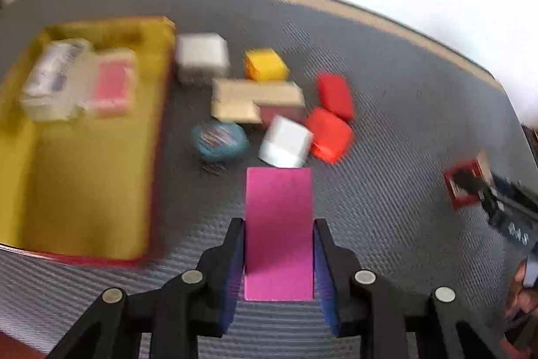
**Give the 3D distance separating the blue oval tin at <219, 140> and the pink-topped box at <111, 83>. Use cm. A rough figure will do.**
The distance is about 13cm.

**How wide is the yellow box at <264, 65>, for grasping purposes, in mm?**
40mm or so.

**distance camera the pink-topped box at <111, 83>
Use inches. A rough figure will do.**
9in from the camera.

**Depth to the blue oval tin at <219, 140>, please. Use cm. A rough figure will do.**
It's about 21cm away.

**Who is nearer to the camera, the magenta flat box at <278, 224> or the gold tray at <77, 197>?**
The nearer one is the magenta flat box.

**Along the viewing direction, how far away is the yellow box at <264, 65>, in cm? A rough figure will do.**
Looks like 25cm.

